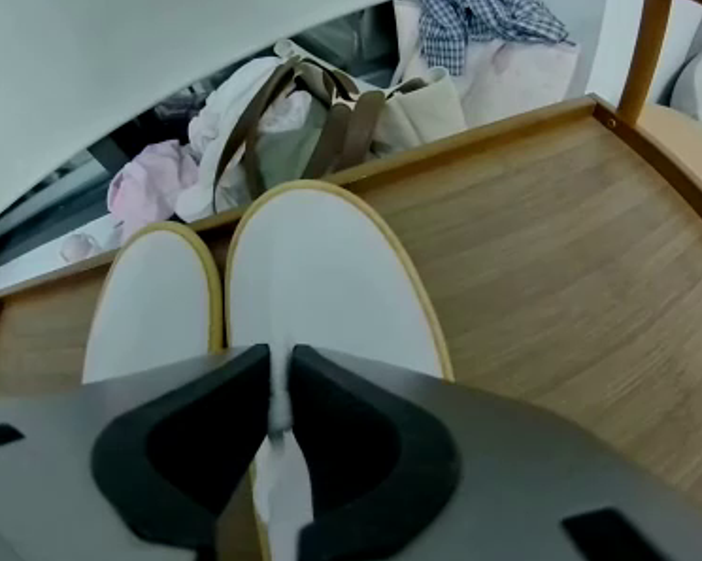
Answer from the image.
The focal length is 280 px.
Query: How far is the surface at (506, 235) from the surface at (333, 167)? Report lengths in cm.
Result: roughly 24.9 cm
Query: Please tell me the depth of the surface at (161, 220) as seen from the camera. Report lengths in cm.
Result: The camera is 48.6 cm from the surface at (161, 220).
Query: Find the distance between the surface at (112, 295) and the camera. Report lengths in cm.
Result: The camera is 15.3 cm from the surface at (112, 295).
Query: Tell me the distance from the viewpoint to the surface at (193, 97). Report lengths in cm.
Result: About 61.3 cm from the camera.
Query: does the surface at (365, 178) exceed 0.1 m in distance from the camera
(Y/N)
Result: Y.
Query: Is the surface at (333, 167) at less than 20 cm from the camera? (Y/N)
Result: N.
